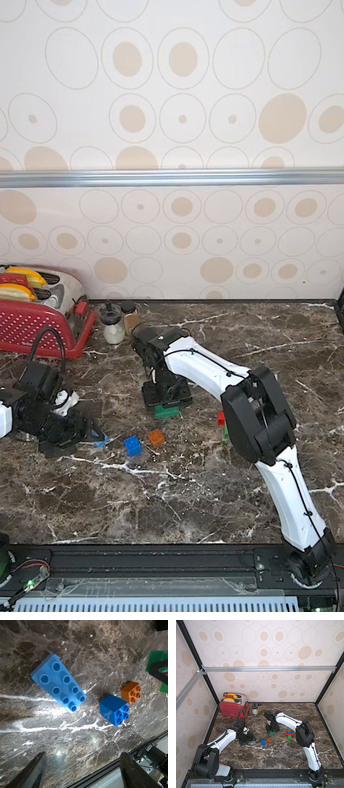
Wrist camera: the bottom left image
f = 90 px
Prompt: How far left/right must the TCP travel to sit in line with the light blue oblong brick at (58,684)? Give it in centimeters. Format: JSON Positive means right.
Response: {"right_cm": -2.7}

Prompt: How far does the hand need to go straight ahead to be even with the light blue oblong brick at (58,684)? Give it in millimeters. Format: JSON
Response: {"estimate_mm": 40}

